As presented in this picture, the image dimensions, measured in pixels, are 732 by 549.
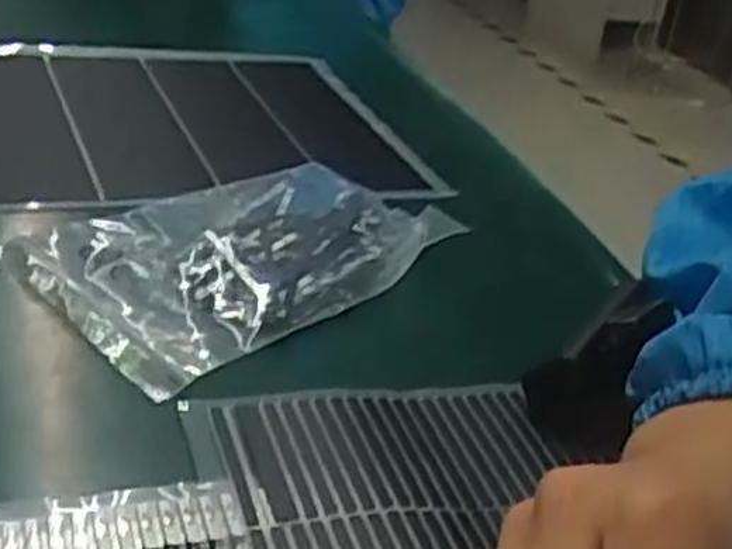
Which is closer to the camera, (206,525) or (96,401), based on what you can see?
(206,525)

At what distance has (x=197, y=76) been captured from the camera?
2.304 ft

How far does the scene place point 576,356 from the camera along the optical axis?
14.52 inches

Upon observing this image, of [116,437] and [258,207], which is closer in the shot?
[116,437]

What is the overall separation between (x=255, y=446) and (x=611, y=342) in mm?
138

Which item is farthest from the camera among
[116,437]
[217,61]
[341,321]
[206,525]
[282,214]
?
[217,61]

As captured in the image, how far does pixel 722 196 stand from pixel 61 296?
0.927 ft

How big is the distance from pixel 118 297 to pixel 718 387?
237mm

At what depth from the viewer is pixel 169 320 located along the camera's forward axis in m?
0.397

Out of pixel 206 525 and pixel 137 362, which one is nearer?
pixel 206 525

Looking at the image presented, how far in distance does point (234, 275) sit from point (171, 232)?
49mm

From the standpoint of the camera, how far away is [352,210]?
496 mm

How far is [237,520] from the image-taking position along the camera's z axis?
309mm

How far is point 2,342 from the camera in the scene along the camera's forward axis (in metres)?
0.367

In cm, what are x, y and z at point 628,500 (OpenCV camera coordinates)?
(6.5, 5.6, 24.0)

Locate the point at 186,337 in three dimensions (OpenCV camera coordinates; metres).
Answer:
(-0.071, 0.025, 0.386)

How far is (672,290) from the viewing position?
0.392m

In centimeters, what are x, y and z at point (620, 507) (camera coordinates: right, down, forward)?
(6.2, 5.7, 23.8)

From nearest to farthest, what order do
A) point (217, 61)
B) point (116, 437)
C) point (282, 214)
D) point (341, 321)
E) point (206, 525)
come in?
point (206, 525) → point (116, 437) → point (341, 321) → point (282, 214) → point (217, 61)

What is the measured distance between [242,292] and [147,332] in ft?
0.141

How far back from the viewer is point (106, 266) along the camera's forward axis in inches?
16.75

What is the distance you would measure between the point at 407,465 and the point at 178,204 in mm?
200

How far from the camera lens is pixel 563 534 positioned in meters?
0.242
